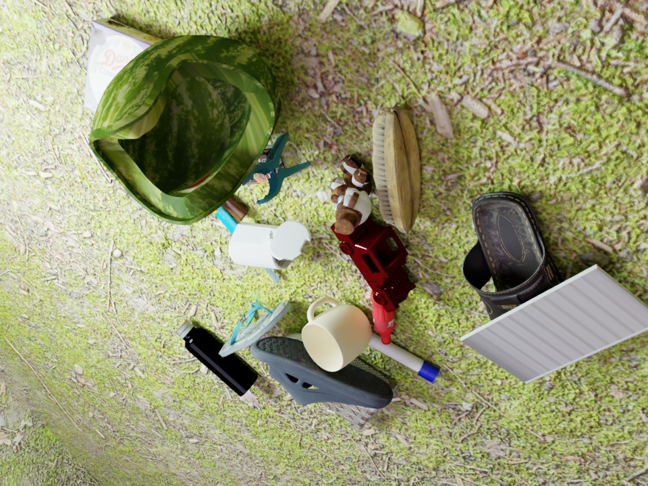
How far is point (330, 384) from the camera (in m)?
1.08
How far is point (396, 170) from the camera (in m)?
0.82
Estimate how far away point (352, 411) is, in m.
1.20
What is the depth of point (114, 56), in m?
0.96
